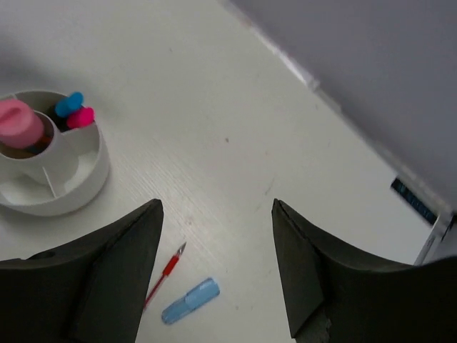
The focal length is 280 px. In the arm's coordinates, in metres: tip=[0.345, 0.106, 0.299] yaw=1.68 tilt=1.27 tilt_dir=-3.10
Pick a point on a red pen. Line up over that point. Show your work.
Red pen: pixel (167, 271)
Where the gripper would land: (182, 255)
Error right in the picture ~ -0.020 m
Error up in the picture ~ -0.022 m
Picture right, in the arm's axes = (cos(yaw), sin(yaw)) = (cos(1.68), sin(1.68)) = (-0.109, 0.994)
Picture up, in the arm's axes = (-sin(yaw), cos(yaw)) = (-0.994, -0.109)
Move = error right * picture right + error up * picture up = -0.020 * (-0.109, 0.994) + (-0.022) * (-0.994, -0.109) = (0.024, -0.017) m
Goal = tip + move = (0.345, 0.106) + (0.024, -0.017) = (0.369, 0.089) m
Length of the move = sqrt(0.024**2 + (-0.017)**2) = 0.029 m
Lined up before the move (within 0.02 m)? 0.029 >= 0.02, so no
